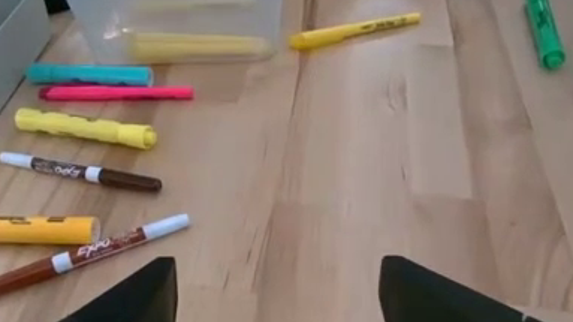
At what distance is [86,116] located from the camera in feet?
1.31

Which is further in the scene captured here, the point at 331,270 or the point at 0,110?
the point at 0,110

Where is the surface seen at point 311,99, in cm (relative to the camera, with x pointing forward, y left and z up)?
(41.5, -2.0, 5.1)

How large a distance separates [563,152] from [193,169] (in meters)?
0.27

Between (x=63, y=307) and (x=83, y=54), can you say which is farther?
(x=83, y=54)

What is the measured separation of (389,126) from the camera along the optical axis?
390 mm

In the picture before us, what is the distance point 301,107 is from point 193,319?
20.5cm

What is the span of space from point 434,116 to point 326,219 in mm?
139

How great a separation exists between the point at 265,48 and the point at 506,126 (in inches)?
8.31

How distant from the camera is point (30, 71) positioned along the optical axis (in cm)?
42.6

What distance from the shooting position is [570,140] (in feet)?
1.25

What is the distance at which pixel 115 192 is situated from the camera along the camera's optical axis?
34.0 cm

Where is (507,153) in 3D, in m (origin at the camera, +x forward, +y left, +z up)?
(0.370, -0.160, 0.005)

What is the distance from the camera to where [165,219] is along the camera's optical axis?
313 mm

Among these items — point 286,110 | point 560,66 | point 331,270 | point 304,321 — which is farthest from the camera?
point 560,66

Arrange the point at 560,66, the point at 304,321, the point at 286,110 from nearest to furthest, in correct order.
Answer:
the point at 304,321 → the point at 286,110 → the point at 560,66

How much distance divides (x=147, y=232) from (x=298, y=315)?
11.0 centimetres

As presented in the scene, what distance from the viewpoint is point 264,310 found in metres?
0.28

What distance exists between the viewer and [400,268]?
10.1cm

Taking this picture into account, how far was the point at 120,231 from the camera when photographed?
0.31 metres

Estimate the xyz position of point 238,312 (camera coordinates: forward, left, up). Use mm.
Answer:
(274, 28, -88)

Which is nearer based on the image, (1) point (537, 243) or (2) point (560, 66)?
(1) point (537, 243)

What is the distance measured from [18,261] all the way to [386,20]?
0.39 m
